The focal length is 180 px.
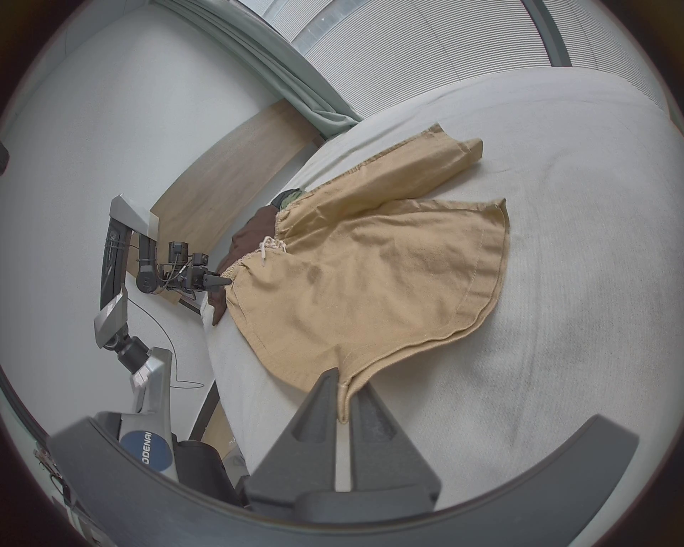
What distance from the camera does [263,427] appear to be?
0.563ft

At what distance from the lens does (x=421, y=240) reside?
0.18 metres

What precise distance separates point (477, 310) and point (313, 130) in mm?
1531

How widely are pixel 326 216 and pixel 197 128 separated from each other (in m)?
1.17

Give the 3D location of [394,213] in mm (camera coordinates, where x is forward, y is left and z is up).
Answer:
(235, -72, 82)

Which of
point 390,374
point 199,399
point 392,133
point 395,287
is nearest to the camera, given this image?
point 390,374

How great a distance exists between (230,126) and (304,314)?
1294mm

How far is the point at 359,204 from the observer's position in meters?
0.26

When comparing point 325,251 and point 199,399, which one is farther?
point 199,399

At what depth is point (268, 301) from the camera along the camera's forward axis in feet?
0.91

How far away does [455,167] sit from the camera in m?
0.19

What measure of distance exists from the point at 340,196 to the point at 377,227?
0.274 feet

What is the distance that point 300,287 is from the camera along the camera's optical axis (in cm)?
25.7

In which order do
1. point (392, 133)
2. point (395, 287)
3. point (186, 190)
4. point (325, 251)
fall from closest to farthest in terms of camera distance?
point (395, 287) < point (325, 251) < point (392, 133) < point (186, 190)

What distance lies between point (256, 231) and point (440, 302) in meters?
0.56

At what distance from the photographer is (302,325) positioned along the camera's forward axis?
20.8cm

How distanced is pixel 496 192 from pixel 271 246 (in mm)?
399

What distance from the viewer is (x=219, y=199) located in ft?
2.77

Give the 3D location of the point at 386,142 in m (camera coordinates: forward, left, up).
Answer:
(0.442, -0.129, 0.369)

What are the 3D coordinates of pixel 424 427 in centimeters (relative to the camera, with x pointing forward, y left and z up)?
(9.5, -5.6, -10.2)

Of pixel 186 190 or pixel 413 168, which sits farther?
pixel 186 190

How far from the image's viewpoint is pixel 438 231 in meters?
0.17

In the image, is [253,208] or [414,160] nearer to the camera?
[414,160]
